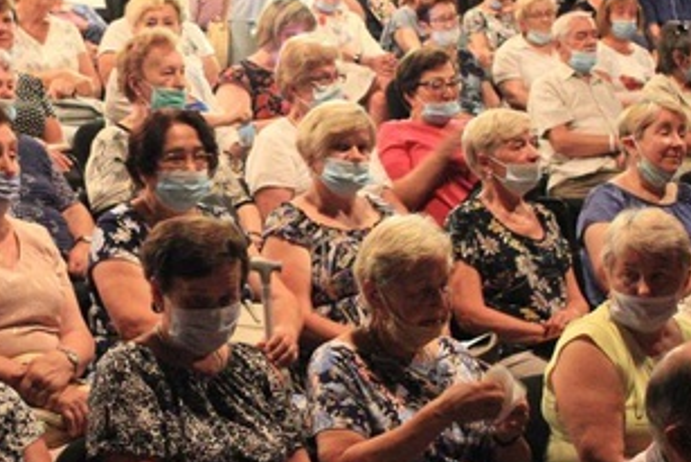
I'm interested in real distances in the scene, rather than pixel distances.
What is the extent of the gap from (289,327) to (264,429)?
1.01 m

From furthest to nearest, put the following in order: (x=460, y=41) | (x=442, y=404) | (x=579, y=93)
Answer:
(x=460, y=41) → (x=579, y=93) → (x=442, y=404)

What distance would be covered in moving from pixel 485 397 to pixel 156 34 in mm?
2837

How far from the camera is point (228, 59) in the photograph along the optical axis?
8.58 m

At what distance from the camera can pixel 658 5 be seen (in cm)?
1119

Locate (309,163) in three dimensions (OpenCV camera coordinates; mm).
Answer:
(-102, -189, 4855)

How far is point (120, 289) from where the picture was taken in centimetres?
423

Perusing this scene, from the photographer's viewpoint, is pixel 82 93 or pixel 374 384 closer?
pixel 374 384

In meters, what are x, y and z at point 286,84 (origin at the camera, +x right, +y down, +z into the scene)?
(-0.21, -0.52, 6.12)

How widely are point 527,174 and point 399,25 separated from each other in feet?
14.6

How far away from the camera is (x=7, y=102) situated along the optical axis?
566 centimetres

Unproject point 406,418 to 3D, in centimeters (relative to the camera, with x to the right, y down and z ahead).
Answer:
(12, 38, 349)

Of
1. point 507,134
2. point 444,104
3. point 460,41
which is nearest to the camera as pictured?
point 507,134

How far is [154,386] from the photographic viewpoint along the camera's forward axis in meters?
3.22

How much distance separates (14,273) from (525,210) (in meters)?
1.70

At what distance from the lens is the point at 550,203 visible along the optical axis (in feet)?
20.7

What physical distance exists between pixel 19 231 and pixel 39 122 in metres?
1.85

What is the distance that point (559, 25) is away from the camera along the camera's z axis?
7483 millimetres

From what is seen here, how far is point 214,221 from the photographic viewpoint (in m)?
3.35

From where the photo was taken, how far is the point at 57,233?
5185 millimetres

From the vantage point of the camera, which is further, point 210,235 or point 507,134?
point 507,134

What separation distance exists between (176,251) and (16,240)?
1.07 meters

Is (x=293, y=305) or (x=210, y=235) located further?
(x=293, y=305)
